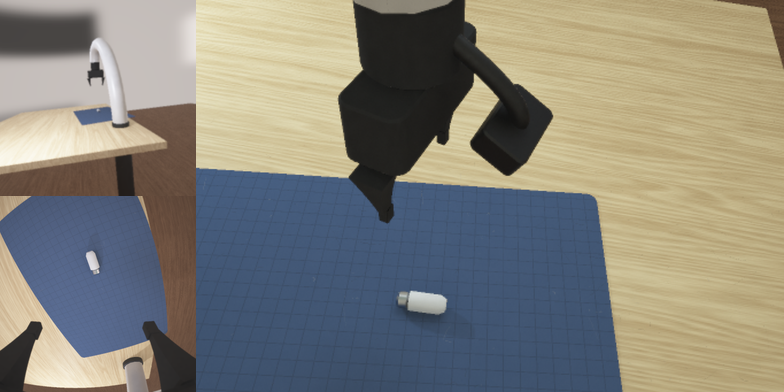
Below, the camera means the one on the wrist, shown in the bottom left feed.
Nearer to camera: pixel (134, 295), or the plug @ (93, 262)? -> plug @ (93, 262)
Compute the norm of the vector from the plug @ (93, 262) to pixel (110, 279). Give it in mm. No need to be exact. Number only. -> 68
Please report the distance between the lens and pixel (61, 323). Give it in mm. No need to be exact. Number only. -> 383
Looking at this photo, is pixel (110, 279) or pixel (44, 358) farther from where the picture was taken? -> pixel (44, 358)
